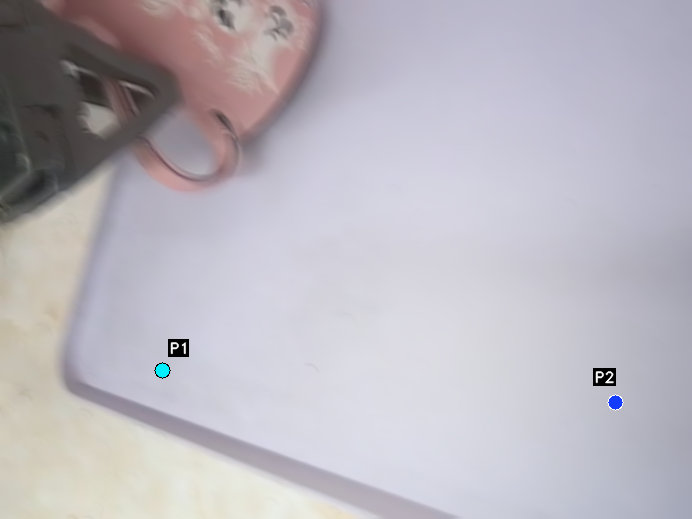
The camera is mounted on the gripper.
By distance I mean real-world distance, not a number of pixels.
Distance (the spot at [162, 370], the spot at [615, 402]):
22.0 centimetres
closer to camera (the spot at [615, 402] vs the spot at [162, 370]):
the spot at [615, 402]
